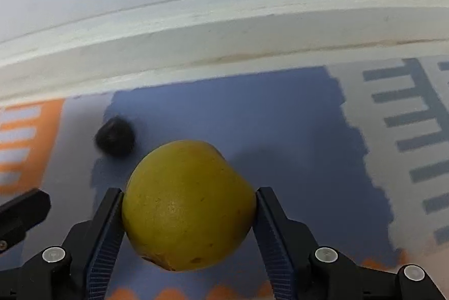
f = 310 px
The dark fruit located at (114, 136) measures 1.2 in across.
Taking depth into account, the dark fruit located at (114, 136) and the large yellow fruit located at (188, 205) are 5.1 in apart.
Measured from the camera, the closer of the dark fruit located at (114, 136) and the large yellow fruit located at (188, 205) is the large yellow fruit.
